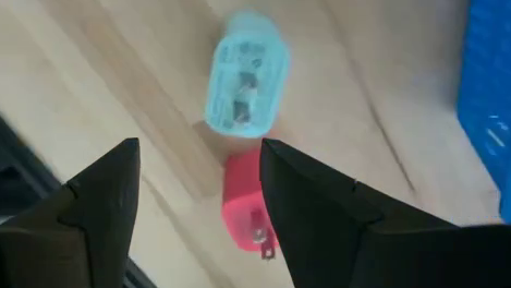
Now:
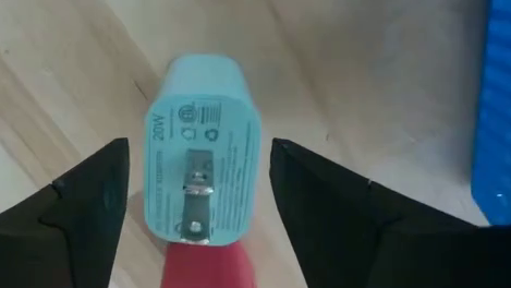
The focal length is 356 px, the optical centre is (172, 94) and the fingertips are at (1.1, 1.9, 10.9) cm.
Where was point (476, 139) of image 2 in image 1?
[462, 75]
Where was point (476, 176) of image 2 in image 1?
[461, 105]
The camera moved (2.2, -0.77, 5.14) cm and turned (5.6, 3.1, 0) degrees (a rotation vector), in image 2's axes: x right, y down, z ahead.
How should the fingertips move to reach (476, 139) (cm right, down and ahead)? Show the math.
Same point in image 1: (462, 75)
Lens distortion: small
Corrected for the turn = (462, 75) rotated by (-5.6, -3.1, 0) degrees = (431, 110)
Disparity in x = 431 - 476 = -45 px
Pixels from centre = 431 - 172 = 259 px
Depth = (focal length * move right - pixels from centre * move ahead) / disparity = (356 * 2.2 - 259 * 5.14) / (-45) = (783.2 - 1331.26) / (-45) = -548.06 / (-45) = 12.2 cm
Right of the camera ~ 10.6 cm
Down from the camera ~ 1.6 cm
Offset = (right, down, depth) - fingertips = (10.6, 1.6, 12.2) - (1.1, 1.9, 10.9) = (9.5, -0.3, 1.3) cm
If I closed now, would that point be between the fingertips? no
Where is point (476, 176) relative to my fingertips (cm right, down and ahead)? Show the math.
Same point in image 1: (461, 105)
Lens distortion: small
Corrected for the turn = (461, 105) rotated by (-5.6, -3.1, 0) degrees = (432, 139)
Disparity in x = 432 - 476 = -44 px
Pixels from centre = 432 - 172 = 260 px
Depth = (focal length * move right - pixels from centre * move ahead) / disparity = (356 * 2.2 - 260 * 5.14) / (-44) = (783.2 - 1336.4) / (-44) = -553.2 / (-44) = 12.6 cm
Right of the camera ~ 10.9 cm
Down from the camera ~ 3.0 cm
Offset = (right, down, depth) - fingertips = (10.9, 3.0, 12.6) - (1.1, 1.9, 10.9) = (9.8, 1.1, 1.7) cm
If I closed now, would that point be between the fingertips? no
